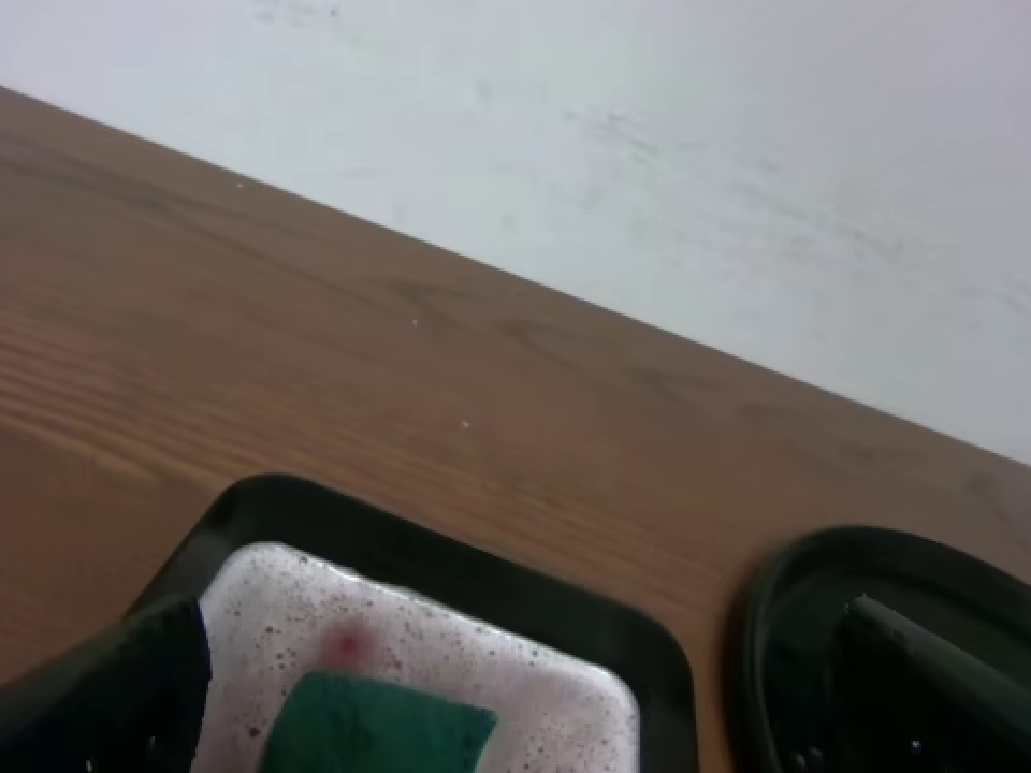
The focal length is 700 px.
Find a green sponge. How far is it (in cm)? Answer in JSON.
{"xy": [359, 726], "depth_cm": 20.9}
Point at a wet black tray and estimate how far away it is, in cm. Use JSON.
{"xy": [273, 507], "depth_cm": 26.1}
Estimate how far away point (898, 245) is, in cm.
58.5
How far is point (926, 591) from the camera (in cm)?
42.9
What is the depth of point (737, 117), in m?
0.528
